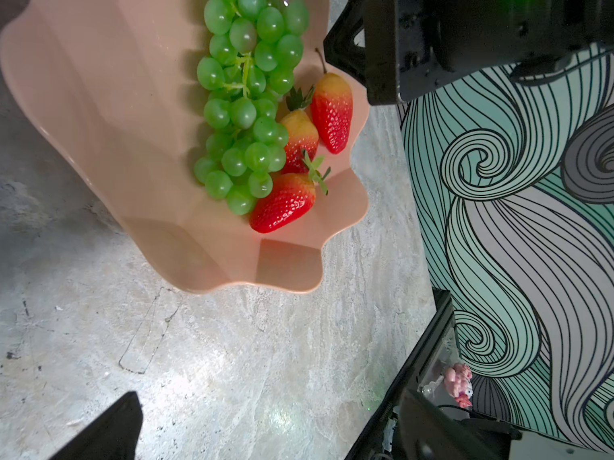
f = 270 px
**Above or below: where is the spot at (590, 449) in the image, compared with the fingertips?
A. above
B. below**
B

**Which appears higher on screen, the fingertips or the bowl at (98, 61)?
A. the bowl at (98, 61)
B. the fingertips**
A

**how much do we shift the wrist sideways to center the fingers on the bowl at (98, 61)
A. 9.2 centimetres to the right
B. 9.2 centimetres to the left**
B

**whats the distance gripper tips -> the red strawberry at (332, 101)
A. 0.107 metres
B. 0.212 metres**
B

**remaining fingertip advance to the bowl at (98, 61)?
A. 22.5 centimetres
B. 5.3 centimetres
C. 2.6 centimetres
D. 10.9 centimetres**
D

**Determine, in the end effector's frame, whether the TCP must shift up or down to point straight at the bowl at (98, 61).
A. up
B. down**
A

